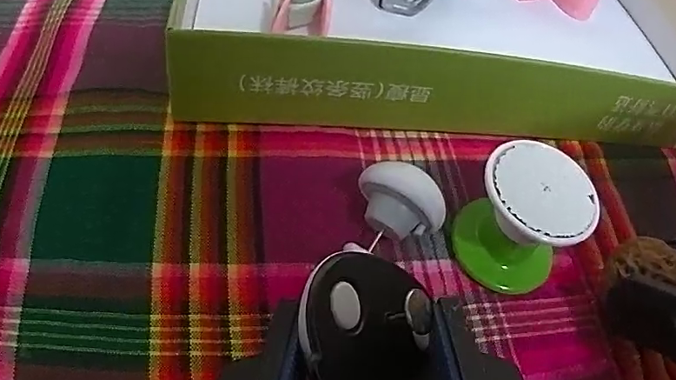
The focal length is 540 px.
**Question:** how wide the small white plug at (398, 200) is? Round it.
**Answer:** 2 centimetres.

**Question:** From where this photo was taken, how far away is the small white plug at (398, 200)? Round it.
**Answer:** 14 centimetres.

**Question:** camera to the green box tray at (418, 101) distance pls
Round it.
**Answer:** 17 centimetres.

